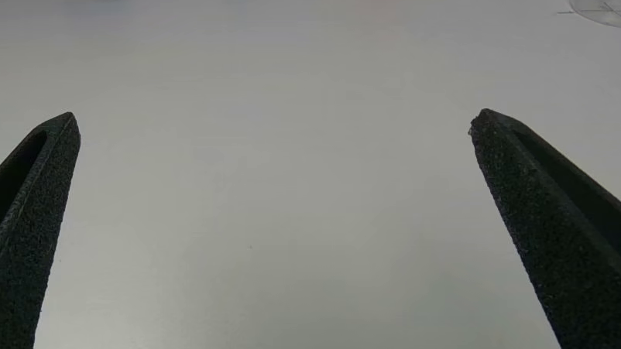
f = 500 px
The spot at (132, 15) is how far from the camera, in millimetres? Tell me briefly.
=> The spot at (132, 15) lies at roughly 449 millimetres from the camera.
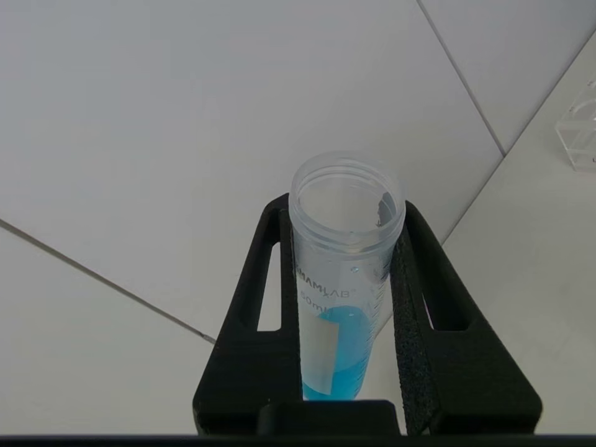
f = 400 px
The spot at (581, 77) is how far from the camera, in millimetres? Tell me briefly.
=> The spot at (581, 77) lies at roughly 533 millimetres from the camera.
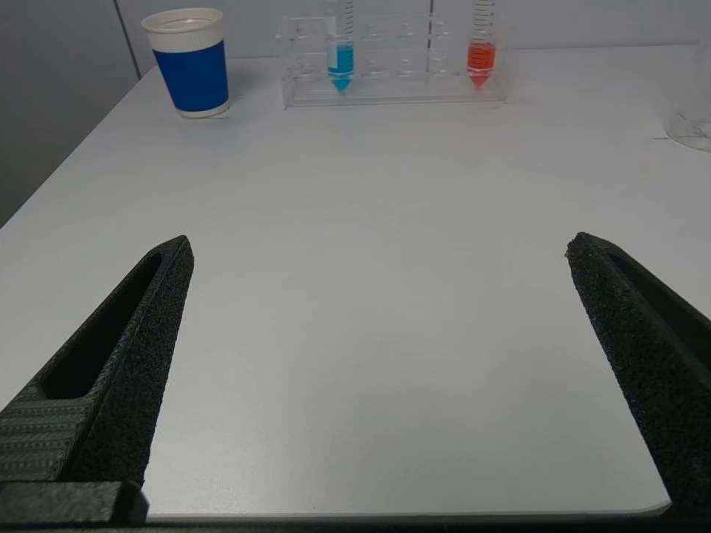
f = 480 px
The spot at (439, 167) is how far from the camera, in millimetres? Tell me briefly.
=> The spot at (439, 167) lies at roughly 422 millimetres from the camera.
